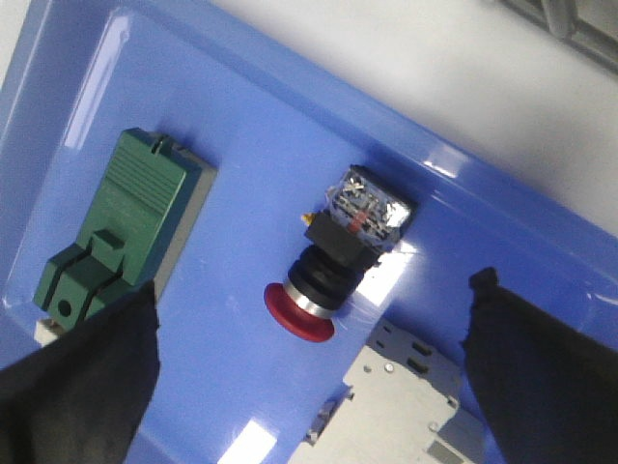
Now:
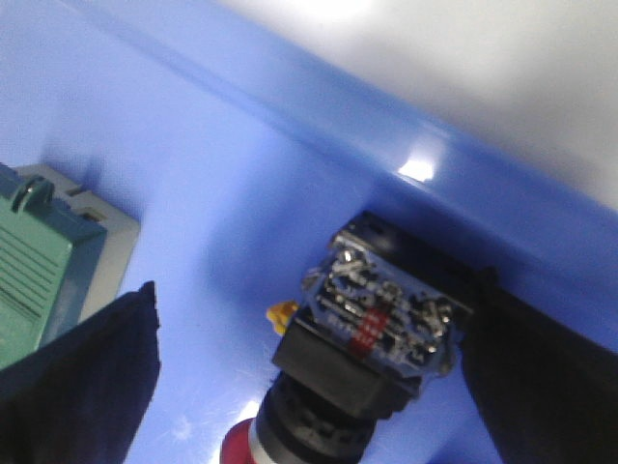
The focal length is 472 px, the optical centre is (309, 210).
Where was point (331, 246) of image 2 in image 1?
[343, 175]
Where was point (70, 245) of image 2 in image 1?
[185, 172]
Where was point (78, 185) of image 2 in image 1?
[180, 145]
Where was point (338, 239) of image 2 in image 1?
[348, 170]
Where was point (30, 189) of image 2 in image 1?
[161, 142]
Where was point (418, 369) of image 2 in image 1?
[381, 241]
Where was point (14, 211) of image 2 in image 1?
[153, 153]
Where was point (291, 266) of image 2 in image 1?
[312, 198]
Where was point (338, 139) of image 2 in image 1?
[348, 117]
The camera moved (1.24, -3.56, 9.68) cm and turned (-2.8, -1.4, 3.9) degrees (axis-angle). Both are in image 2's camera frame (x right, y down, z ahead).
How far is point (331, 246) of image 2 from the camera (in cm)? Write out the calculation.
Same point in image 1: (343, 175)
Lens distortion: small
Corrected for the turn = (343, 175) rotated by (2.8, 1.4, -3.9) degrees = (352, 149)
Disparity in y = 149 - 246 = -97 px
Pixels from centre = 149 - 210 = -61 px
Depth = (focal length · move down - pixels from centre · move ahead) / disparity = (472 · (-3.56) - (-61) · 9.68) / (-97) = (-1680.32 - (-590.48)) / (-97) = -1089.84 / (-97) = 11.2 cm
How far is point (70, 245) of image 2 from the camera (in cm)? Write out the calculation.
Same point in image 1: (185, 172)
Lens distortion: small
Corrected for the turn = (185, 172) rotated by (2.8, 1.4, -3.9) degrees = (194, 157)
Disparity in x = 194 - 70 = 124 px
Pixels from centre = 194 - 309 = -115 px
Depth = (focal length · move right - pixels from centre · move ahead) / disparity = (472 · 1.24 - (-115) · 9.68) / 124 = (585.28 - (-1113.2)) / 124 = 1698.48 / 124 = 13.7 cm
